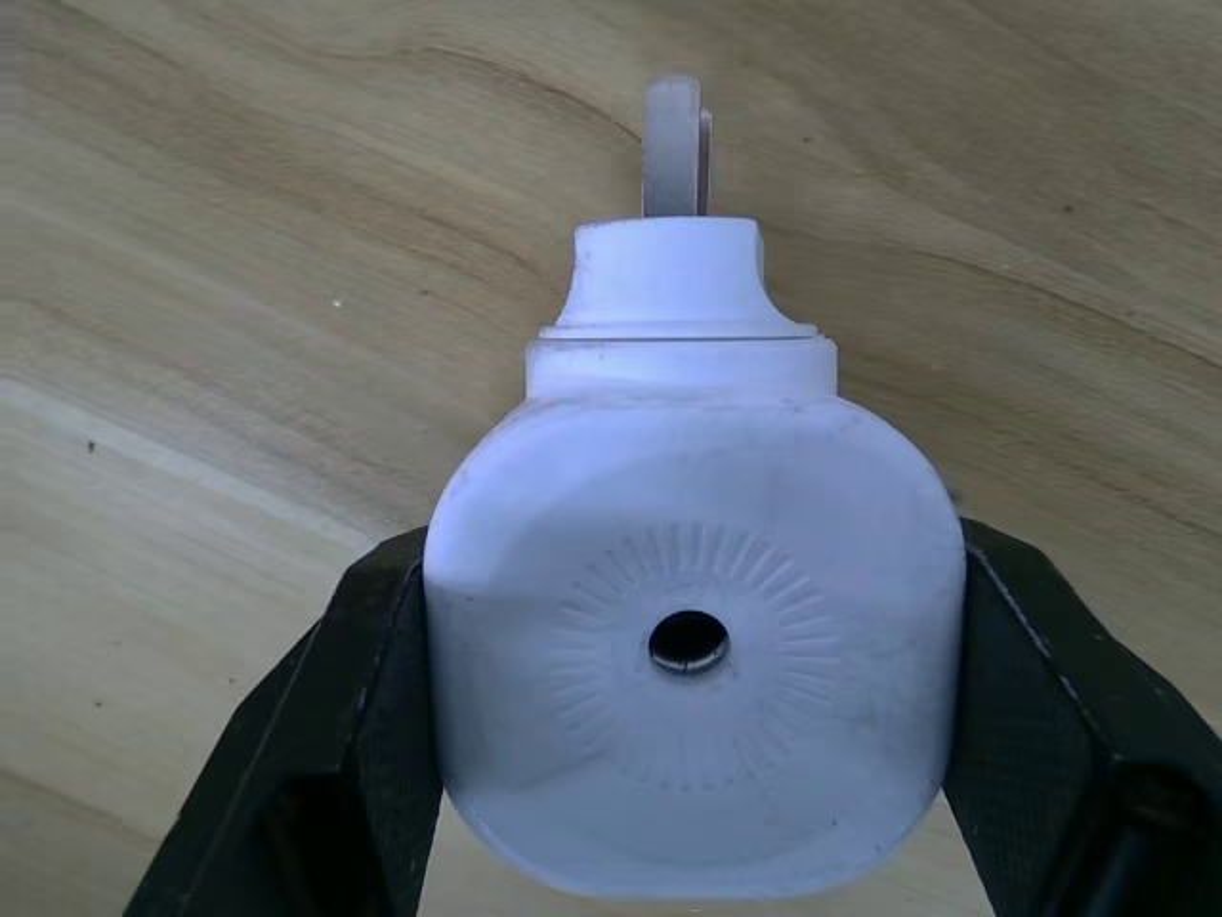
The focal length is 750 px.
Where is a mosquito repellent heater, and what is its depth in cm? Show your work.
Pixel: (688, 652)
Edge pixels: (447, 488), (944, 488)
Apparent size = 944 - 447 = 497 px
Real size: about 5.2 cm
Distance = focal length * real size / apparent size = 750 * 5.2 / 497 = 7.8 cm
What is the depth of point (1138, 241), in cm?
10.7
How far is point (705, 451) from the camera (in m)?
0.074
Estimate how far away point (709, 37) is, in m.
0.105
